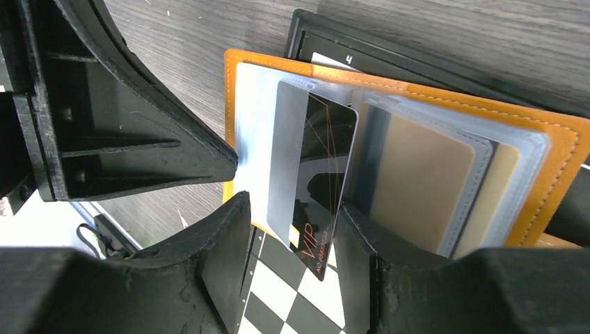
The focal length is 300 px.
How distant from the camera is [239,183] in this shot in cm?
18.1

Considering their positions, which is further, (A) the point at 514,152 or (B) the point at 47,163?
(B) the point at 47,163

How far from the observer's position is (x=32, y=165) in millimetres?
123

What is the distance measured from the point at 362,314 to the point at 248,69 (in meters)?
0.124

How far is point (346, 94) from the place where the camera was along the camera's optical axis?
128mm

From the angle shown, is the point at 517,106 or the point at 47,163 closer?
the point at 517,106

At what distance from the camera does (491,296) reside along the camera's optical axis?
0.035 m

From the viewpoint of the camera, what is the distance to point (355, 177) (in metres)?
0.133

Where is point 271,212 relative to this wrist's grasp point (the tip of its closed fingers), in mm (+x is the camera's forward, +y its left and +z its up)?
(19, 11, -8)

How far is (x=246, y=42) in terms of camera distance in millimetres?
187

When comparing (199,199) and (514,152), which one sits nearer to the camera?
(514,152)

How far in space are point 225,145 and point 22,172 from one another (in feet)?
0.279

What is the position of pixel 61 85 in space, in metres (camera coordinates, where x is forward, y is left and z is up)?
(0.119, 0.094, 0.033)

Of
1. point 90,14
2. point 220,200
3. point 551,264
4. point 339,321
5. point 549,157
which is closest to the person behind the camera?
point 551,264

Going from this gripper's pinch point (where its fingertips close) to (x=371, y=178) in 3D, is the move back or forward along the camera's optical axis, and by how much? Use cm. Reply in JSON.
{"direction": "back", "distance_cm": 2.2}

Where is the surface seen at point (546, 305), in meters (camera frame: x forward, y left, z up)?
(0.031, -0.026, -0.014)

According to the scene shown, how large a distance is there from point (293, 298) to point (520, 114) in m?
0.167

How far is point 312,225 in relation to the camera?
0.146 metres

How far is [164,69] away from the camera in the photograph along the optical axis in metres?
0.246

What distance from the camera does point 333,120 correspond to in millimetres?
125

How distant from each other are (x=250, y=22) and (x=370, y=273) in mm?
162

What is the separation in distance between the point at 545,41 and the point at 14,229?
0.771 meters

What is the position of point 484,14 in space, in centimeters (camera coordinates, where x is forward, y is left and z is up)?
(11.5, -7.2, 5.9)

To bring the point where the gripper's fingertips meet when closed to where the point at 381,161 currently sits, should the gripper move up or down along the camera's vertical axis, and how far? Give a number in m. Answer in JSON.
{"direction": "up", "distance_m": 0.020}

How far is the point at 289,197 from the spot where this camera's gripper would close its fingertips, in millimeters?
6

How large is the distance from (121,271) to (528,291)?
0.168 ft

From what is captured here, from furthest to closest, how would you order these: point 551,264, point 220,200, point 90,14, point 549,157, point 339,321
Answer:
point 220,200, point 339,321, point 90,14, point 549,157, point 551,264
